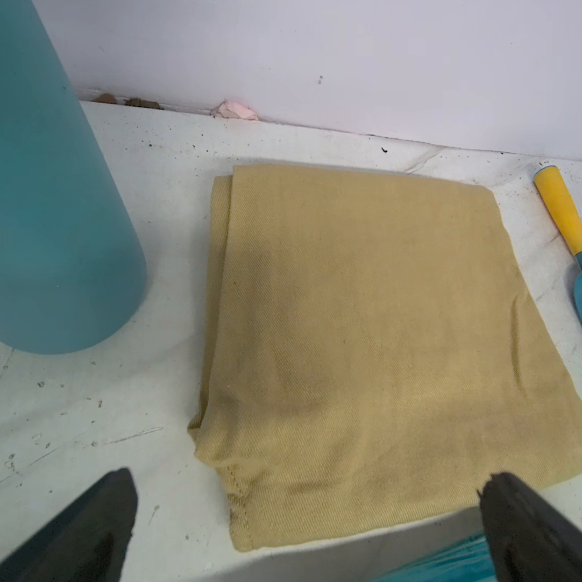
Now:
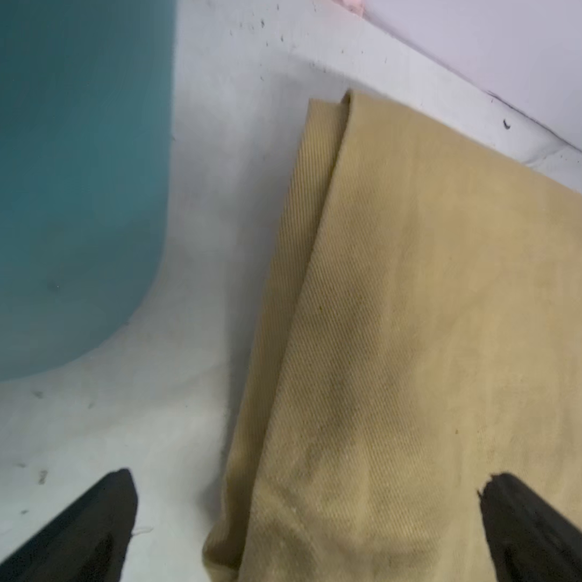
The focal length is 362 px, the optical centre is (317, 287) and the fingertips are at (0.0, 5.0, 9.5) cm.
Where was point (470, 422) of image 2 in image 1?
[356, 336]
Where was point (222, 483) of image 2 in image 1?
[197, 396]
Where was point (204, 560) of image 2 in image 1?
[188, 430]
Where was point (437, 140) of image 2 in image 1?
[296, 176]
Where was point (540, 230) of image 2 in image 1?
[397, 209]
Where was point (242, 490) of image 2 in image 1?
[206, 391]
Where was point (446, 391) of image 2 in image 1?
[330, 317]
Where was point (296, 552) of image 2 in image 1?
[230, 405]
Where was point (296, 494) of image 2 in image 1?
[232, 380]
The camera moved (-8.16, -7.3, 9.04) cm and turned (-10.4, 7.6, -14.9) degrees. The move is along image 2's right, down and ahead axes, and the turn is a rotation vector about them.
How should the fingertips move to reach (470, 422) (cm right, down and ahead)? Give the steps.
In image 1: (356, 336)
Lens distortion: small
Corrected for the turn = (356, 336) rotated by (10.4, -7.6, 14.9) degrees = (303, 273)
Disparity in x = 303 − 470 = -167 px
Pixels from centre = 303 − 317 = -14 px
Depth = (focal length × move right − pixels from centre × move ahead) ÷ disparity = (362 × (-8.16) − (-14) × 9.04) ÷ (-167) = (-2953.92 − (-126.56)) ÷ (-167) = -2827.36 ÷ (-167) = 16.9 cm
Right of the camera ≈ 7.1 cm
Down from the camera ≈ 5.9 cm
Offset = (right, down, depth) − fingertips = (7.1, 5.9, 16.9) − (0.0, 5.0, 9.5) = (7.1, 0.9, 7.4) cm
Between the fingers? no
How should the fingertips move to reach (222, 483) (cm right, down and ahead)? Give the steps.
In image 1: (197, 396)
Lens distortion: small
Corrected for the turn = (197, 396) rotated by (10.4, -7.6, 14.9) degrees = (129, 291)
Disparity in y = 291 − 483 = -192 px
Pixels from centre = 291 − 287 = 4 px
Depth = (focal length × move down − pixels from centre × move ahead) ÷ disparity = (362 × (-7.3) − 4 × 9.04) ÷ (-192) = (-2642.6 − 36.16) ÷ (-192) = -2678.76 ÷ (-192) = 14.0 cm
Right of the camera ≈ -3.7 cm
Down from the camera ≈ 7.1 cm
Offset = (right, down, depth) − fingertips = (-3.7, 7.1, 14.0) − (0.0, 5.0, 9.5) = (-3.7, 2.1, 4.5) cm
Between the fingers? no
